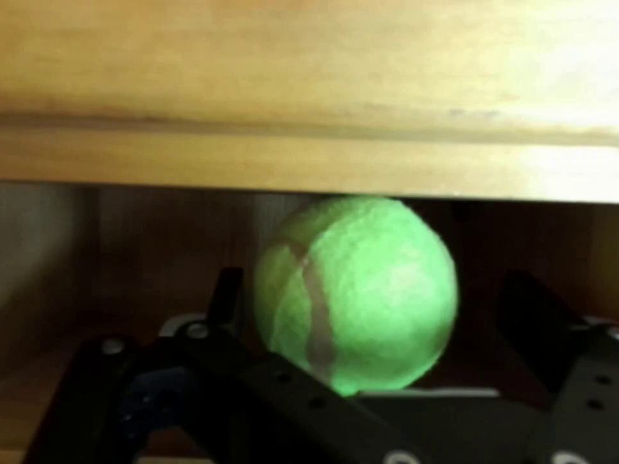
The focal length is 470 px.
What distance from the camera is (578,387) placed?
0.092 meters

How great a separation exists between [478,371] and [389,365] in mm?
84

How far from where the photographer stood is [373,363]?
0.428ft

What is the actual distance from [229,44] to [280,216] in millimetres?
165

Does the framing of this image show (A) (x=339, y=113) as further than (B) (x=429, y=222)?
No

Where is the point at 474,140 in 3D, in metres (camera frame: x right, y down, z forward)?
(0.038, -0.021, 0.111)

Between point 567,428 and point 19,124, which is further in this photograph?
point 19,124

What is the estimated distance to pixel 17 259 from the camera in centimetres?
17.0

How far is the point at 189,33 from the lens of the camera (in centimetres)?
9.3

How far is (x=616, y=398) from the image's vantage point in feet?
0.293

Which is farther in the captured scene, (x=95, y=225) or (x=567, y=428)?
(x=95, y=225)

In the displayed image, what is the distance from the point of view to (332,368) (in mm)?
131

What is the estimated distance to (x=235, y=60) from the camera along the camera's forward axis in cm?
9.4

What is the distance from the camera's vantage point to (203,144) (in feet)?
0.359

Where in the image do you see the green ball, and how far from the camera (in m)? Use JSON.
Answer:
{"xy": [381, 289], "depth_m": 0.128}

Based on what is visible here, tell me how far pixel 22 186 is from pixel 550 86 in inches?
6.82

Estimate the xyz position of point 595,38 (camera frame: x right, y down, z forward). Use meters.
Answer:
(0.057, -0.039, 0.098)

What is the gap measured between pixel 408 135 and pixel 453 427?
6.1cm
